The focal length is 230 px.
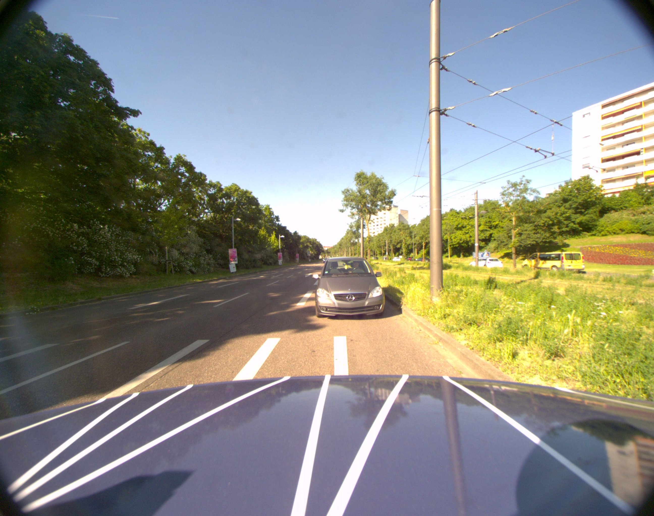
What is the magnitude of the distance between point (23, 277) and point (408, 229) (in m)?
48.9

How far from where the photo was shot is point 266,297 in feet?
33.9

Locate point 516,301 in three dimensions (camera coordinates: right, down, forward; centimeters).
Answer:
(522, 114, 636)

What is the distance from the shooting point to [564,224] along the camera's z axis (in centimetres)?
3235

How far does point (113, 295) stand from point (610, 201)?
200 ft

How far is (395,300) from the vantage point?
7824 mm

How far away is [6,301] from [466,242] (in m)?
55.5

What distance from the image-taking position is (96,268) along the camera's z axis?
1382cm

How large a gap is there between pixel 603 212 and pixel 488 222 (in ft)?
50.2

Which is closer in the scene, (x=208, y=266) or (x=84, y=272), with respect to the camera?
(x=84, y=272)

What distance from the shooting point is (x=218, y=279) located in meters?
20.0

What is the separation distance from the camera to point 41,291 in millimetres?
10611

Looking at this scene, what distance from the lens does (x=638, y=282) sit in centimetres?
1069

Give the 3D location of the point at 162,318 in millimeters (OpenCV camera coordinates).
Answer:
(-5080, 1780, 7024)

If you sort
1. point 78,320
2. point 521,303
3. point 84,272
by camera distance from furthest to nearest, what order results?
point 84,272, point 78,320, point 521,303

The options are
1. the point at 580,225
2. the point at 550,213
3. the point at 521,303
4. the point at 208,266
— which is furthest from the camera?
the point at 580,225

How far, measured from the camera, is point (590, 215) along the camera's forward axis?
34.0m

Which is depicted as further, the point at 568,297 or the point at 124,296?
the point at 124,296

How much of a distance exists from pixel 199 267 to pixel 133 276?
6220 mm

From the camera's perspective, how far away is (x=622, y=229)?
33.1m

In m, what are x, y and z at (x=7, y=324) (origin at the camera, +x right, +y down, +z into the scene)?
(-9.73, 1.95, 6.97)

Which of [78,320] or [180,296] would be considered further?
[180,296]

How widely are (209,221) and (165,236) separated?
11681 mm
